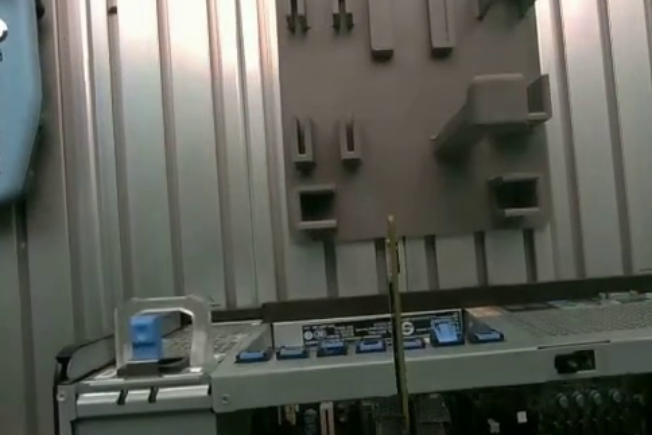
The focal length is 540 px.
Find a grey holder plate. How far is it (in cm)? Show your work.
Pixel: (416, 89)
Edges: (282, 109), (548, 87)
Size in the image = √((548 − 282)² + (109 − 87)²) = 267 px
Real size ≈ 20.1 cm
Distance = focal length × real size ÷ size in the image = 540 × 20.1 ÷ 267 = 40.7 cm
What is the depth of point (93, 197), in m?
0.41
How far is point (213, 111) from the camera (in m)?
0.42
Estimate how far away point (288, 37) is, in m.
0.42
